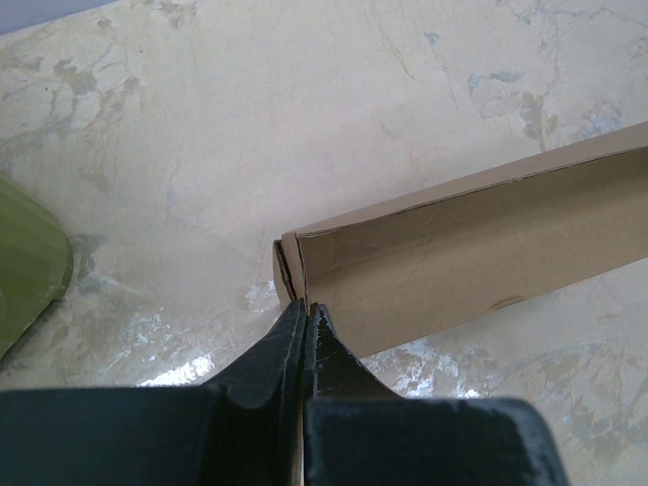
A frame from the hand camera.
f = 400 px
What's the depth to the spot at pixel (341, 39)?
Answer:
About 42.9 centimetres.
Compare the depth of the spot at pixel (90, 379) and the spot at pixel (476, 257). Which is farther?
Answer:
The spot at pixel (90, 379).
Between the spot at pixel (476, 257) and the spot at pixel (531, 151), what's the distance?
Answer:
About 28.7 centimetres.
What is the depth value of the spot at pixel (513, 321)?
Answer:
About 36.2 centimetres.
Let me check the distance from the spot at pixel (341, 39) to the spot at pixel (90, 379).
Answer:
About 40.8 centimetres.
depth of the spot at pixel (531, 151)
Answer:
About 41.4 centimetres.
How far away from the viewer does the spot at pixel (572, 409) sit?
Answer:
About 34.5 centimetres.
What depth would a depth sensor at the camera report for the spot at pixel (615, 469)?
Answer:
About 33.5 centimetres.
